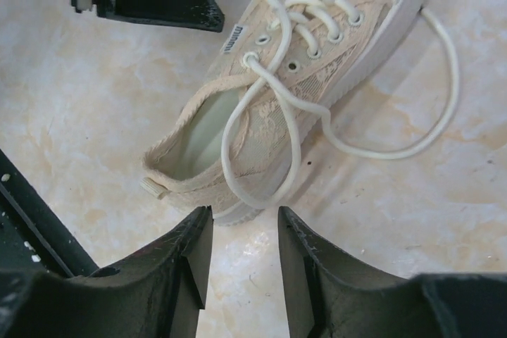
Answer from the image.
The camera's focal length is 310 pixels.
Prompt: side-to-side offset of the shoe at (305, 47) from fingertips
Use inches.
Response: Right 1.5 in

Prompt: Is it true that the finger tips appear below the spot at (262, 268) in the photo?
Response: No

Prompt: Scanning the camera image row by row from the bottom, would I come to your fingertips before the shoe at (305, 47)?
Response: Yes

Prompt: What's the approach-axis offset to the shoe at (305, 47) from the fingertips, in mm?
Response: 92 mm

